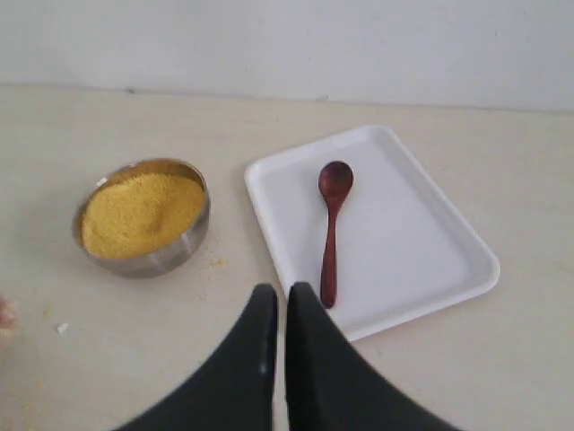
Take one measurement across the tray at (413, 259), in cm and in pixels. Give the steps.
Physical size ≈ 19.4 cm
Edge pixels: (273, 262), (446, 199)
Apparent size = √((446 - 273)² + (262 - 199)²) = 184 px
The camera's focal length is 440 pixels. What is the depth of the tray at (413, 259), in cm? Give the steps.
Depth = focal length × physical size / apparent size = 440 × 19.4 / 184 = 46.4 cm
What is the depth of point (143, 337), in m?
0.425
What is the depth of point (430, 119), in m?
0.578
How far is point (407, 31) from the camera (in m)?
0.525
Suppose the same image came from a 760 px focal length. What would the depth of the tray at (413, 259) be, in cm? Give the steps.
Depth = focal length × physical size / apparent size = 760 × 19.4 / 184 = 80.1 cm
